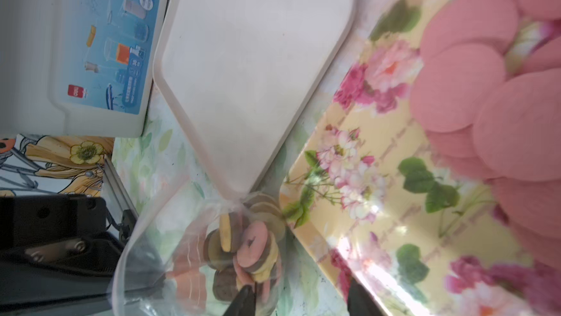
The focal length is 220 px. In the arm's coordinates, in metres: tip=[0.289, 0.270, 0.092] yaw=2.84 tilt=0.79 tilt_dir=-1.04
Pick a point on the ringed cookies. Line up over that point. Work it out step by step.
Ringed cookies: pixel (248, 246)
Where the gripper would land: (367, 249)
Offset right in the image ≈ -0.064 m
Offset up in the image ≈ 0.003 m
Image right, in the arm's axes = (cos(yaw), sin(yaw)) = (cos(2.84), sin(2.84)) = (-0.955, 0.297)
Image up, in the arm's axes = (-sin(yaw), cos(yaw)) = (-0.297, -0.955)
Move = offset right × image right + offset up × image up = -0.064 × (-0.955, 0.297) + 0.003 × (-0.297, -0.955) = (0.060, -0.022) m
Goal = tip + move = (0.289, 0.270) + (0.060, -0.022) = (0.349, 0.248) m
Distance to move = √(0.060² + (-0.022)²) = 0.064 m
Lined up before moving (within 0.02 m)? 0.064 ≥ 0.02, so no
